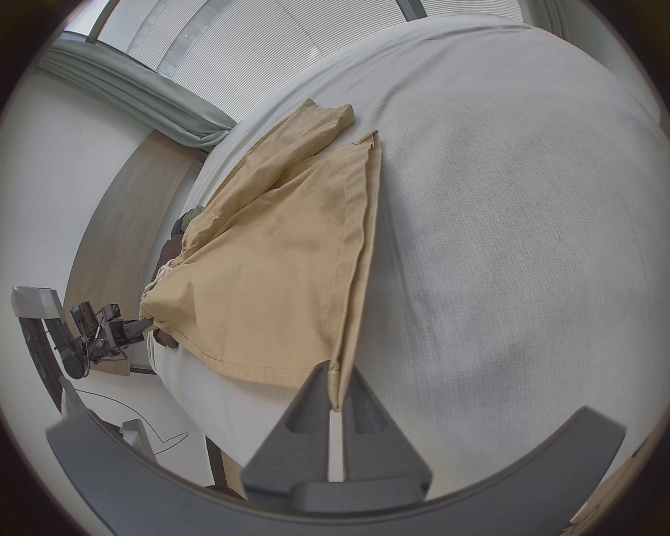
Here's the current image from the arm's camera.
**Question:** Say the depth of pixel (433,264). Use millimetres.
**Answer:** About 112 millimetres.

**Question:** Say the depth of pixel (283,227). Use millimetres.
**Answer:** About 189 millimetres.

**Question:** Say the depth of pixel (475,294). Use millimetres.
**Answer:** About 92 millimetres.

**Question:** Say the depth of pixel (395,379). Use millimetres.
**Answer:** About 103 millimetres.

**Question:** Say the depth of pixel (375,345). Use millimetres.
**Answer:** About 118 millimetres.

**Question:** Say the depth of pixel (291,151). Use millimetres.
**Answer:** About 216 millimetres.

